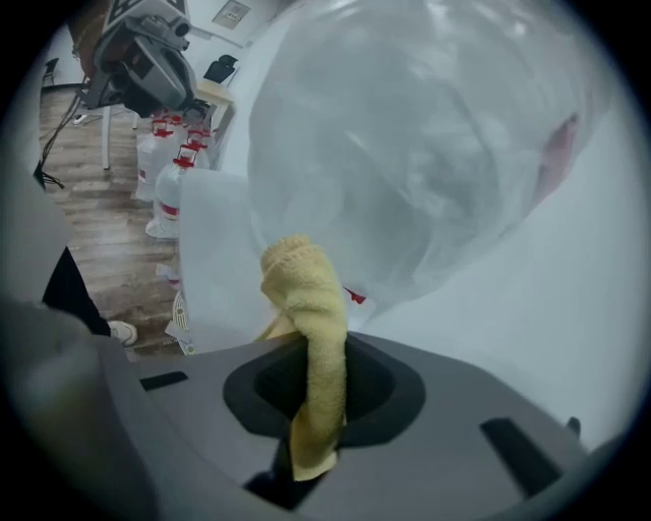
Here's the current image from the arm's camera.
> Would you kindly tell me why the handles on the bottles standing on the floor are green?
They're actually red, not green.
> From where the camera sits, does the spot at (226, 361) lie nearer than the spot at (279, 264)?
yes
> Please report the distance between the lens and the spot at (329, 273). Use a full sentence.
The camera sees the spot at (329, 273) at a depth of 9.7cm.
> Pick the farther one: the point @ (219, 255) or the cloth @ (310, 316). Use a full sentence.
Of the point @ (219, 255) and the cloth @ (310, 316), the one farther from the camera is the point @ (219, 255).
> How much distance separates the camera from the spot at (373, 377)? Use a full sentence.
Looking through the camera, the spot at (373, 377) is about 6.6cm away.
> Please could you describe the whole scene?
A grey gripper holds a yellow, fuzzy cloth in front of a large, clear plastic object over a white surface. To the left, several clear bottles with red tops stand on a wood-look floor, and part of a person's dark-clothed leg and light shoe is visible. Some dark robotic equipment can be seen at the upper left.
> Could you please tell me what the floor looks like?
The floor has a brownish-grey wood-look finish with visible planks.
